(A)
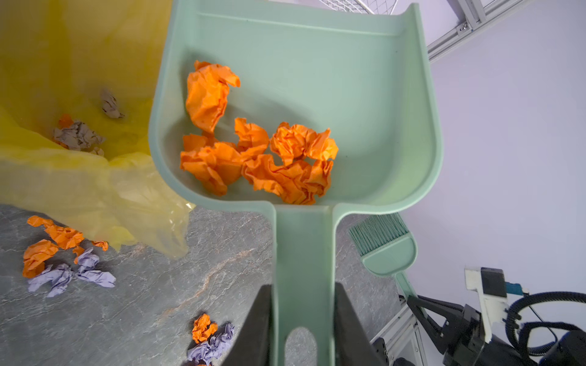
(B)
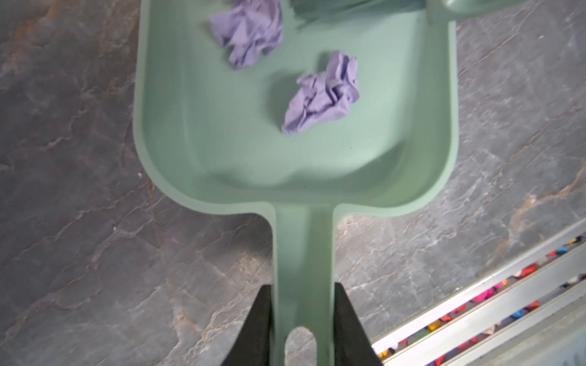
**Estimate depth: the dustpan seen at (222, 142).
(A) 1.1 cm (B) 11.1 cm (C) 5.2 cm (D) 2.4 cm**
B

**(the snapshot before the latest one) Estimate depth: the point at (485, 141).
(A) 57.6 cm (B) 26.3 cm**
A

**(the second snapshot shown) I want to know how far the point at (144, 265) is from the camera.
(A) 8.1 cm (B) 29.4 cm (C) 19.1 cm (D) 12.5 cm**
D

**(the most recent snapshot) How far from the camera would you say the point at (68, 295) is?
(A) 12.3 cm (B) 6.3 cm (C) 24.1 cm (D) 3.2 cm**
A

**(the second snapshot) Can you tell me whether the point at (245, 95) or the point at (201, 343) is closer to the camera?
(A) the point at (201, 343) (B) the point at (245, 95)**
B

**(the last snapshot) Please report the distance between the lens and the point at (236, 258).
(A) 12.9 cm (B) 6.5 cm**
A

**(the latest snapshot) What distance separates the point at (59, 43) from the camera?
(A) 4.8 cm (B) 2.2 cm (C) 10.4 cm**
C

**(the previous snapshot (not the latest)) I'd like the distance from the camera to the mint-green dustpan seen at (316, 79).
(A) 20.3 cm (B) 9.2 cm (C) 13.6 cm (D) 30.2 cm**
C

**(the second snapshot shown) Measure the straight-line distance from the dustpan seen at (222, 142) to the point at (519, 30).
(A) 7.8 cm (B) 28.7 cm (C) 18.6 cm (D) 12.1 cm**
C

